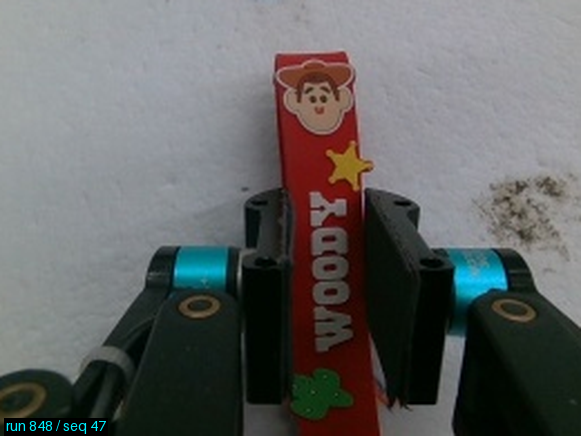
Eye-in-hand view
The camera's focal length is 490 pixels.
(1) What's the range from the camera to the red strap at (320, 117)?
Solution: Looking through the camera, the red strap at (320, 117) is about 90 mm away.
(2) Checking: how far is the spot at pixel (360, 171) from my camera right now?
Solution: The camera's distance to the spot at pixel (360, 171) comes out to 90 mm.
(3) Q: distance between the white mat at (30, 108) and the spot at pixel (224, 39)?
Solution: From the white mat at (30, 108) to the spot at pixel (224, 39) it is 52 mm.
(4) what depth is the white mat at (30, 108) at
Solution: In camera coordinates, the white mat at (30, 108) has a depth of 120 mm.
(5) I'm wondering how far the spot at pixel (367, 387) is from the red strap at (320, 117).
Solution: The vector from the red strap at (320, 117) to the spot at pixel (367, 387) has a length of 50 mm.
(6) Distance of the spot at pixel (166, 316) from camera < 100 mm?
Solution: Yes.
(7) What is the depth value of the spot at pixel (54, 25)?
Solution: Seen from the camera, the spot at pixel (54, 25) lies at a depth of 125 mm.
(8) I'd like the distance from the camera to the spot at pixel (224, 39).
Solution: The camera sees the spot at pixel (224, 39) at a depth of 126 mm.
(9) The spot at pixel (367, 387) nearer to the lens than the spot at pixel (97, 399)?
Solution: No.
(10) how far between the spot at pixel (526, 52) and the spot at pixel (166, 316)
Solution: The 3D distance between the spot at pixel (526, 52) and the spot at pixel (166, 316) comes to 114 mm.
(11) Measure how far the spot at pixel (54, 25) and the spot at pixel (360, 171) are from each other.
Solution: The Euclidean distance from the spot at pixel (54, 25) to the spot at pixel (360, 171) measures 93 mm.
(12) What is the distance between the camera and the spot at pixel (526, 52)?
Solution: In this image, the depth of the spot at pixel (526, 52) is roughly 127 mm.
